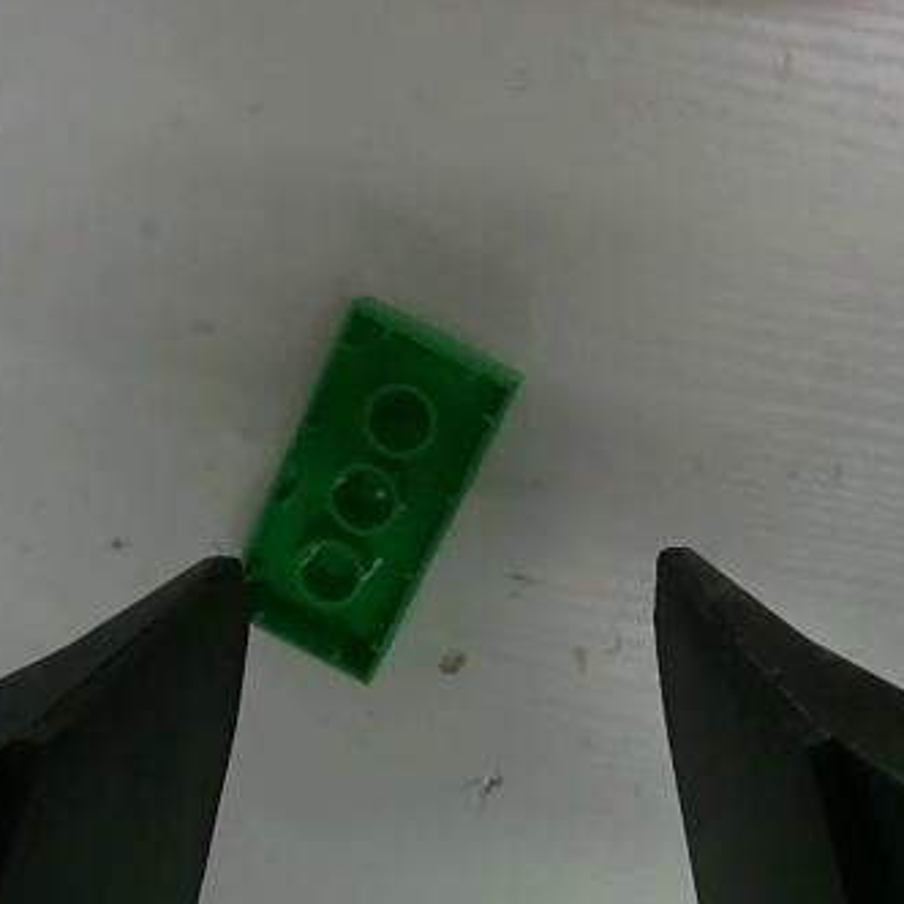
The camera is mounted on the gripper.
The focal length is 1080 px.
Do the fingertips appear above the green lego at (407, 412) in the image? No
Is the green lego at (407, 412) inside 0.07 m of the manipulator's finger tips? Yes
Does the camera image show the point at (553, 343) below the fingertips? No
